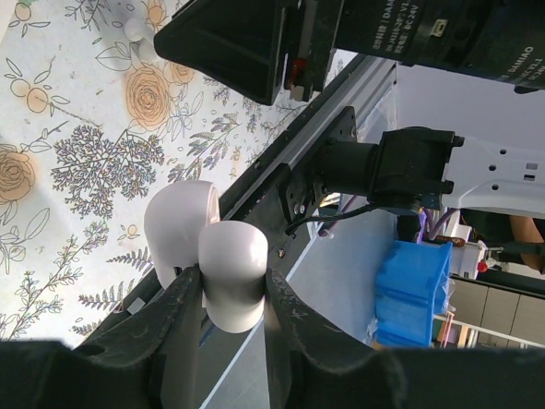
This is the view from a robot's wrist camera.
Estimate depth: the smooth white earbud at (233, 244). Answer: ~4.9 in
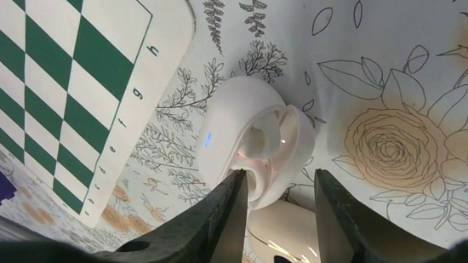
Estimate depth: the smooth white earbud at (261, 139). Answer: ~5.7 in
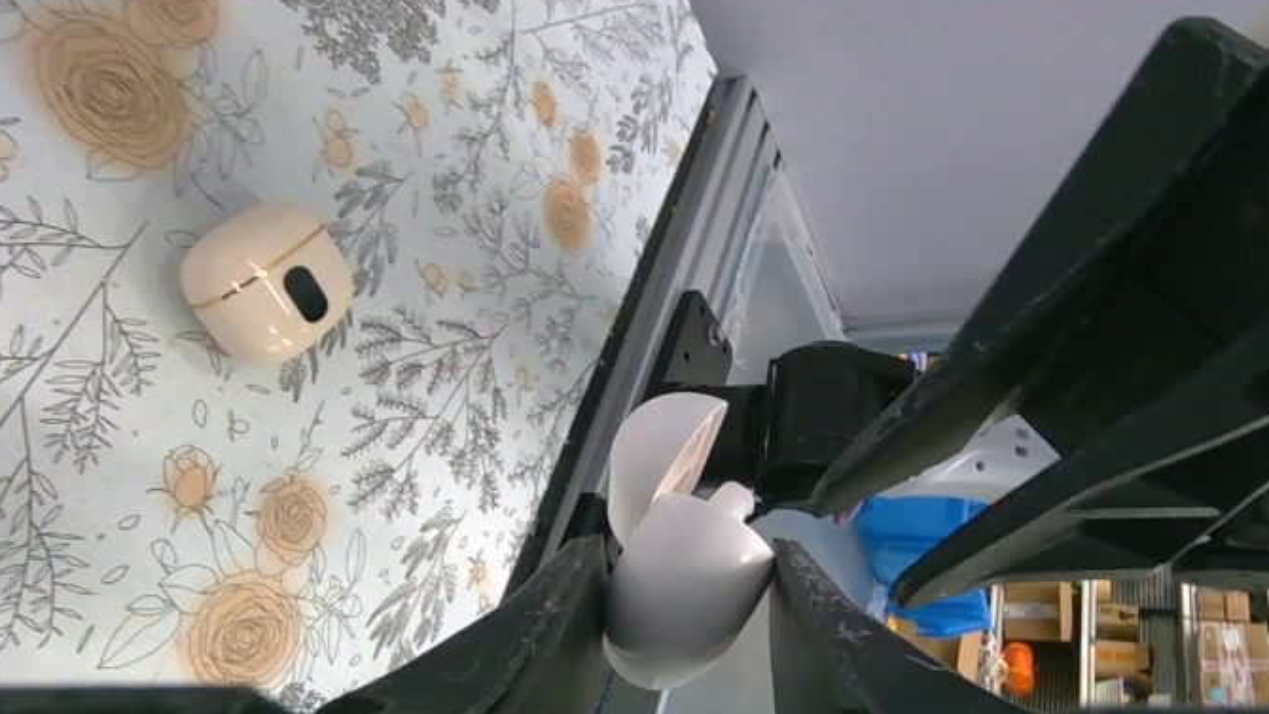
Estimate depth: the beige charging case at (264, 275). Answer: ~10.0 in
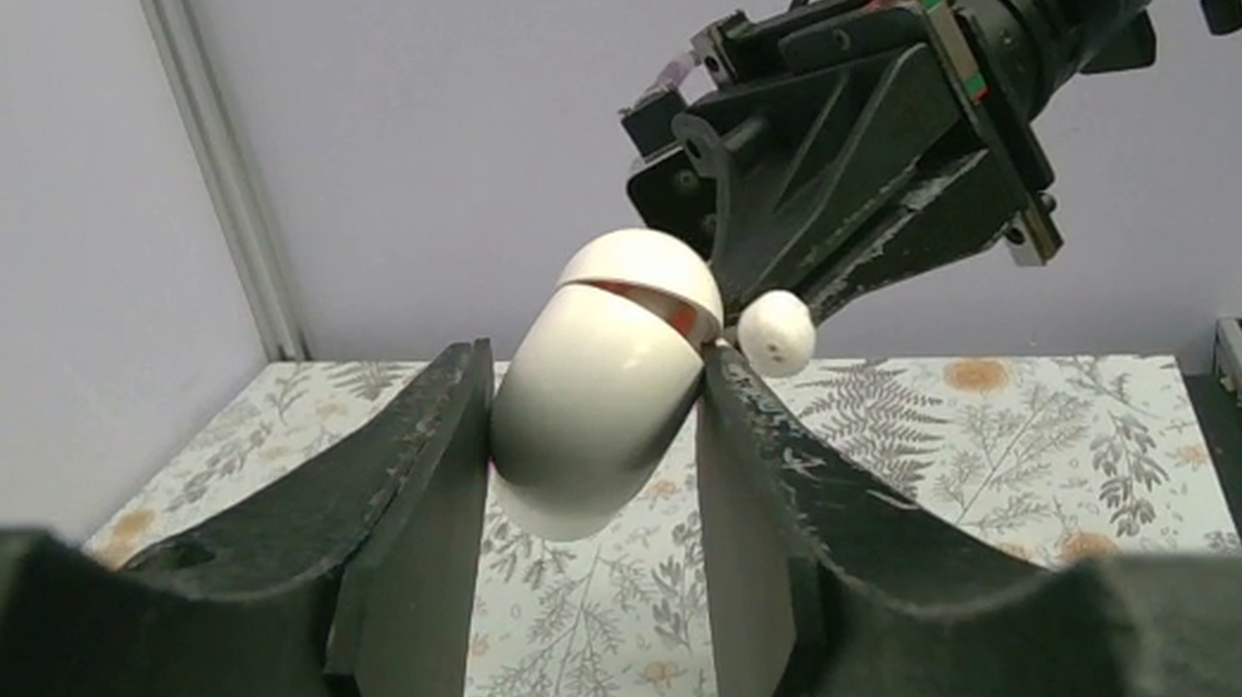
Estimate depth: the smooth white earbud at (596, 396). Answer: ~5.0 in
